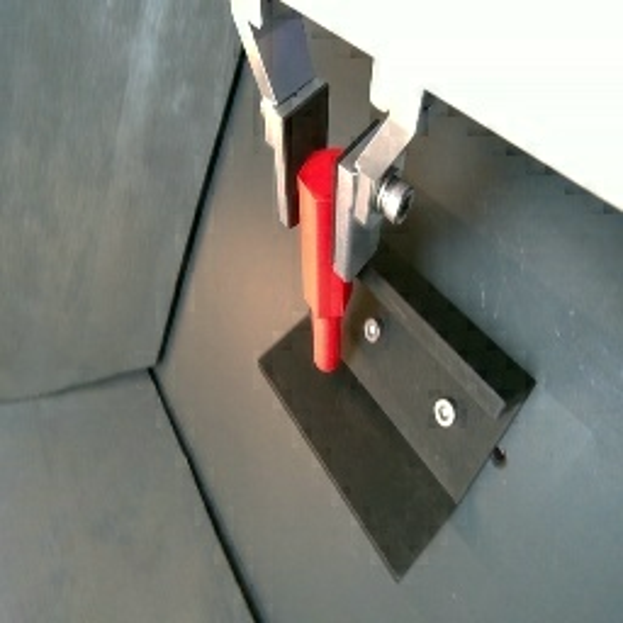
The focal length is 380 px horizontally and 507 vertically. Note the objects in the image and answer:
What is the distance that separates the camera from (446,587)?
0.193 m

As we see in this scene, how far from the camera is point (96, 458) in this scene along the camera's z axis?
369 millimetres

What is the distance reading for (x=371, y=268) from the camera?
0.167 m

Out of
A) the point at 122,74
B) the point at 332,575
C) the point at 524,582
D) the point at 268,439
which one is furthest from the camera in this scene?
the point at 122,74

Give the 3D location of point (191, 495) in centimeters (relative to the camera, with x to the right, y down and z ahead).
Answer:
(-10.2, 12.4, 33.8)

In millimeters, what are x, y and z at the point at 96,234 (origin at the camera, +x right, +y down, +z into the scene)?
(-194, -53, 351)

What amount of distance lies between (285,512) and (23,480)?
0.282m

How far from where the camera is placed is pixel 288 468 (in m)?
0.271

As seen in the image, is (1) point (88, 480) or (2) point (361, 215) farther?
(1) point (88, 480)

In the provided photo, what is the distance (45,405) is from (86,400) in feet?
0.164

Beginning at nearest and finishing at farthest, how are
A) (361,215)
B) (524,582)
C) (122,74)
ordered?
(361,215) < (524,582) < (122,74)

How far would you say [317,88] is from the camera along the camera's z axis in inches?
5.33

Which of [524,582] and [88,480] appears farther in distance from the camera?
[88,480]

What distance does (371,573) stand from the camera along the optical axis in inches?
8.82

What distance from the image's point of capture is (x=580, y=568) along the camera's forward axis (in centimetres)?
15.5

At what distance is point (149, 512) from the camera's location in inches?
13.23

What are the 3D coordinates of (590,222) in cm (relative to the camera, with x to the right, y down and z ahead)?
(11.6, -2.7, 15.3)

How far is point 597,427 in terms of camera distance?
151 mm

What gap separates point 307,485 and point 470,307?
141mm

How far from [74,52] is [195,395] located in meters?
0.237

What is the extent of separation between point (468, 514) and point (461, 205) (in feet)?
0.377

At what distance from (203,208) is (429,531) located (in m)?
0.267

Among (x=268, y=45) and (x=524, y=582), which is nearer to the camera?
(x=268, y=45)
